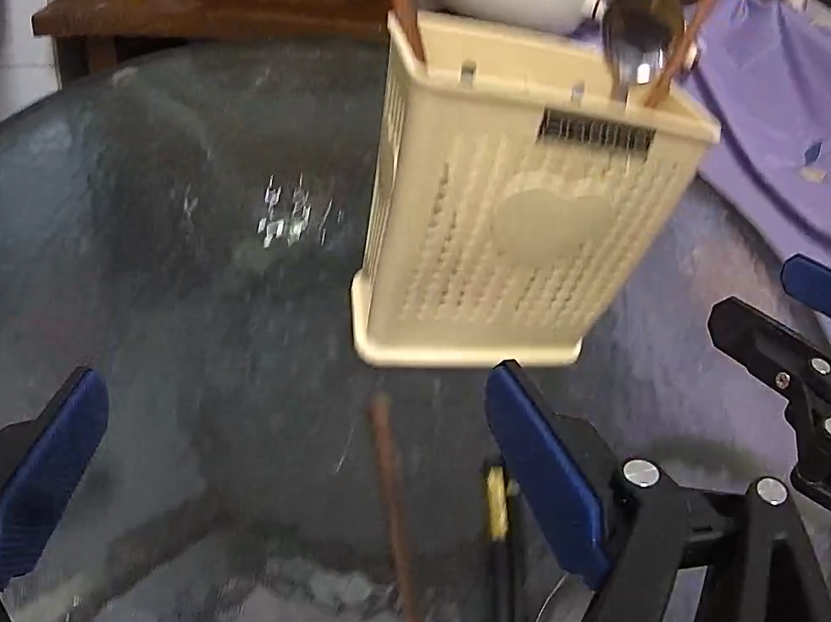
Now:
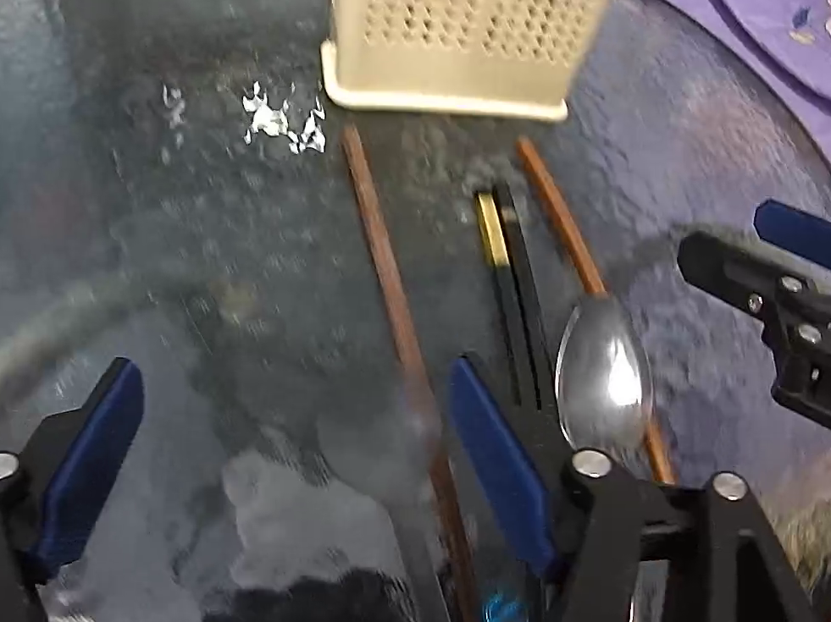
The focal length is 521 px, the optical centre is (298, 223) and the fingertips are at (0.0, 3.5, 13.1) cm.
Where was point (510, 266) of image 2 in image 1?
[506, 541]
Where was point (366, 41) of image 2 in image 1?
[401, 307]
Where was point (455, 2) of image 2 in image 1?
[491, 277]
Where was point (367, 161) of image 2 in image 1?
[389, 425]
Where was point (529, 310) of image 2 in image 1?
[517, 579]
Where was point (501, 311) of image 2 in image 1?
[494, 582]
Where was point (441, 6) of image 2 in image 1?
[478, 280]
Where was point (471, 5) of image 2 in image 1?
[506, 278]
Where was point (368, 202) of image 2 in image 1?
[386, 468]
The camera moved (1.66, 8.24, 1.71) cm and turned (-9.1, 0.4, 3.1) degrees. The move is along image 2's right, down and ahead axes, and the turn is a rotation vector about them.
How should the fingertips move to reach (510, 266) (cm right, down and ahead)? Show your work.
Same point in image 1: (506, 541)
Lens distortion: too large to triangulate
Depth by eye ≈ 18.2 cm
Right of the camera ≈ 7.9 cm
Down from the camera ≈ 1.6 cm
Offset = (right, down, depth) − fingertips = (7.9, 1.6, 18.2) − (0.0, 3.5, 13.1) = (7.9, -1.9, 5.1) cm
Would closing now pinch that exact spot? no
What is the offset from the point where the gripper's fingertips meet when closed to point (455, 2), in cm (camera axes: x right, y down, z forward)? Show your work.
Same point in image 1: (491, 277)
Lens distortion: too large to triangulate
Depth by eye ≈ 20.8 cm
Right of the camera ≈ 6.9 cm
Down from the camera ≈ -9.8 cm
Offset = (right, down, depth) − fingertips = (6.9, -9.8, 20.8) − (0.0, 3.5, 13.1) = (6.9, -13.3, 7.7) cm
Would closing now pinch that exact spot? no
